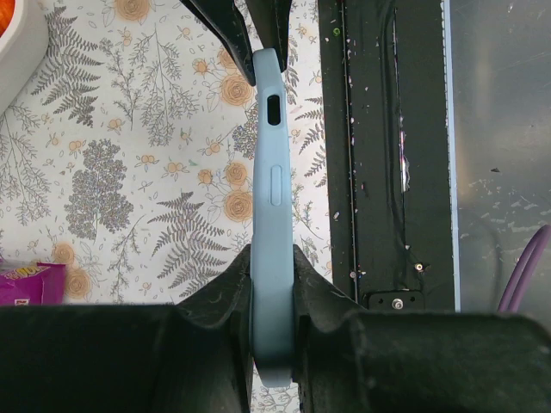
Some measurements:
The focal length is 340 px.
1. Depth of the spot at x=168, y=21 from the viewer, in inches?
16.6 inches
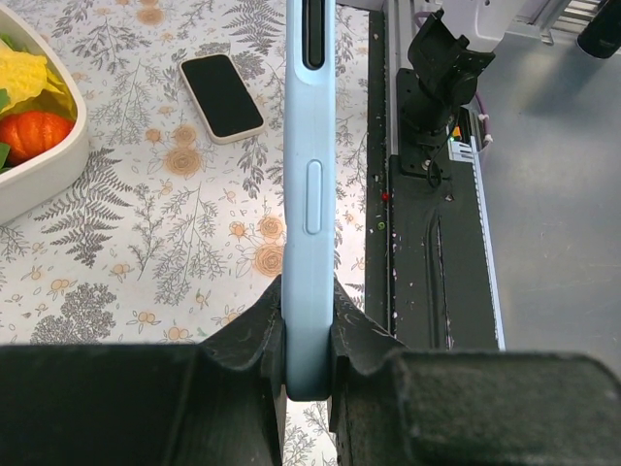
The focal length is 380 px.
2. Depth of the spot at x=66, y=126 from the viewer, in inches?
15.4 inches
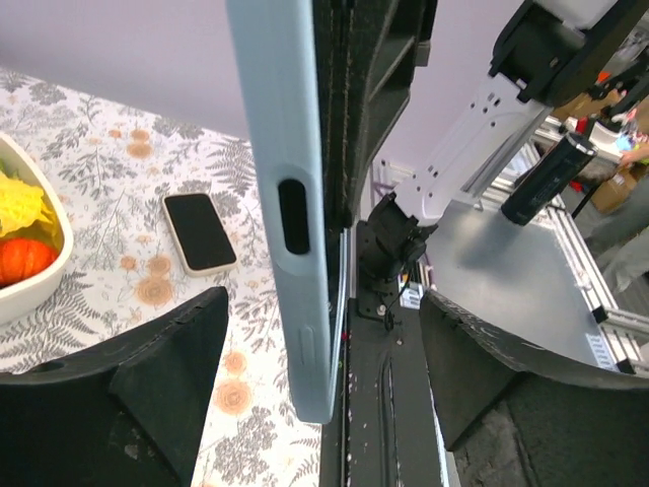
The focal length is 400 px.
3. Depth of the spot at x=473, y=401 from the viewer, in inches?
3.7 inches
